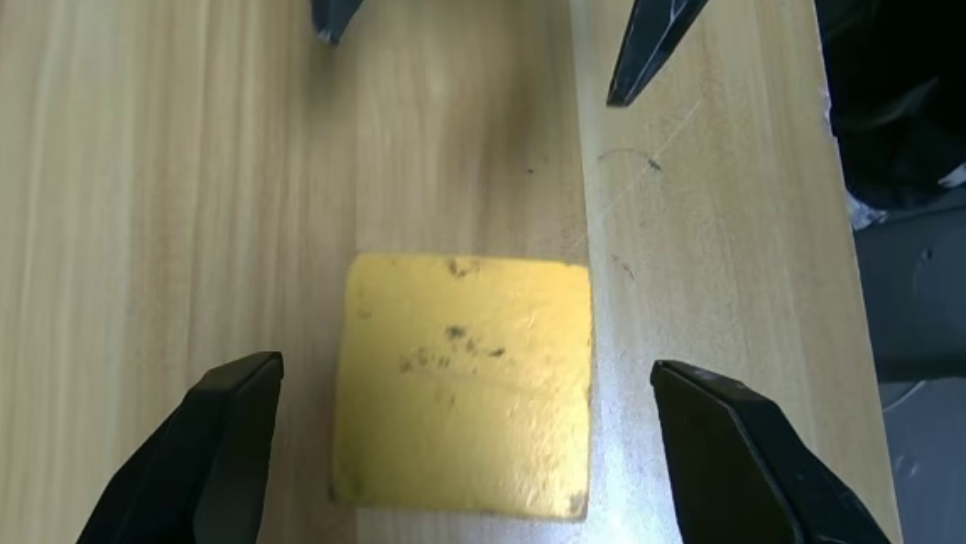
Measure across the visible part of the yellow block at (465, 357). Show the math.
Real size ≈ 4.0 cm
Opposite edges: (458, 511), (470, 256)
Size in the image = √((470 - 458)² + (511 - 256)²) = 255 px
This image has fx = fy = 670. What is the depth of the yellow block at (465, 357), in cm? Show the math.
Depth = focal length · real size / size in the image = 670 · 4.0 / 255 = 10.5 cm
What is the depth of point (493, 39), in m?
0.25
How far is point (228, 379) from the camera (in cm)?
10.5
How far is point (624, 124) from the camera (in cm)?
24.3
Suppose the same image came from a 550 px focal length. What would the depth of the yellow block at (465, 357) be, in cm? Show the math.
Depth = focal length · real size / size in the image = 550 · 4.0 / 255 = 8.6 cm
